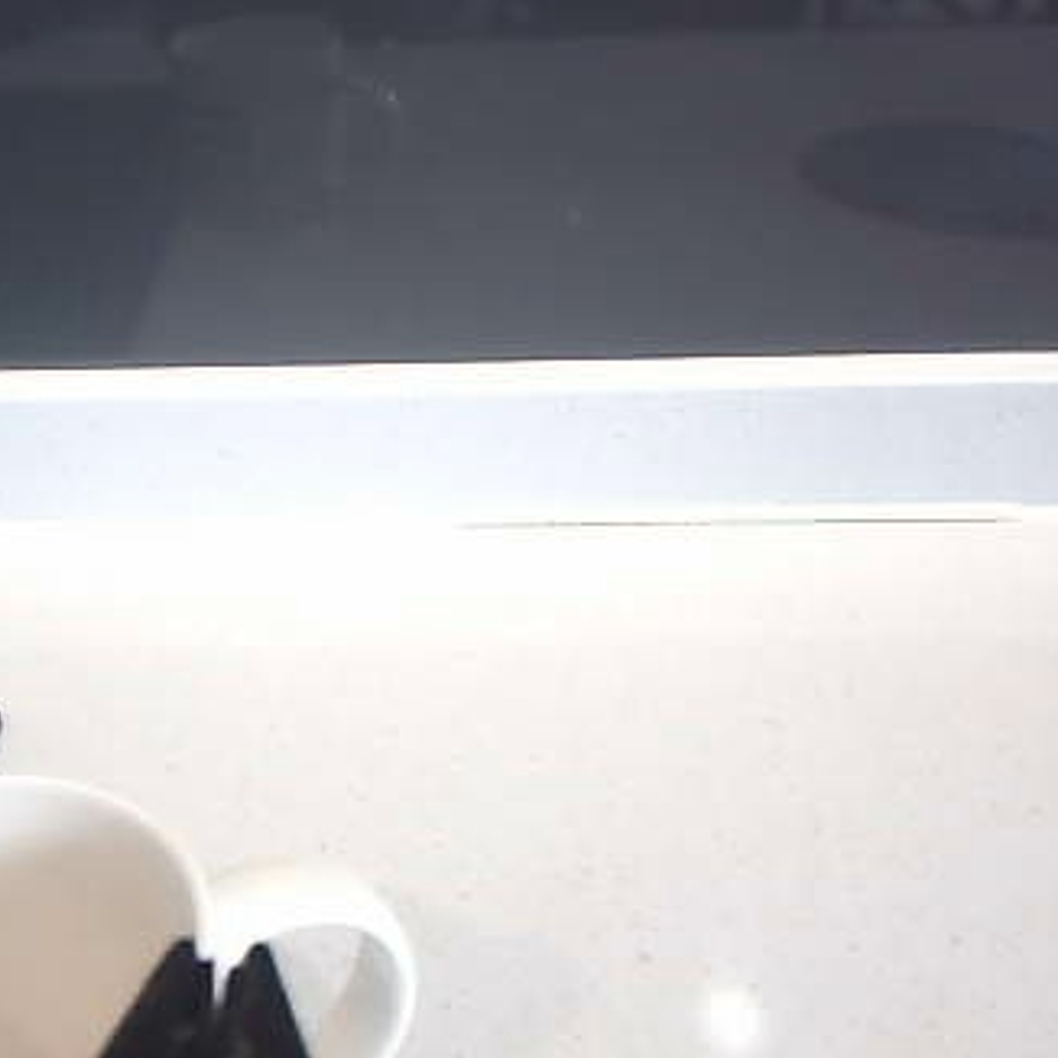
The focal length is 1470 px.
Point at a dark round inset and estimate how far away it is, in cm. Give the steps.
Location: (978, 180)
Opposite edges: (969, 235), (977, 125)
Size in the image = √((977 − 969)² + (235 − 125)²) = 110 px
Physical size ≈ 3.7 cm
Distance from the camera = focal length × physical size ÷ size in the image = 1470 × 3.7 ÷ 110 = 49.4 cm
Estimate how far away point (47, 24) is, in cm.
47.1
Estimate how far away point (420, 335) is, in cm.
51.8
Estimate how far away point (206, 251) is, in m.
0.505
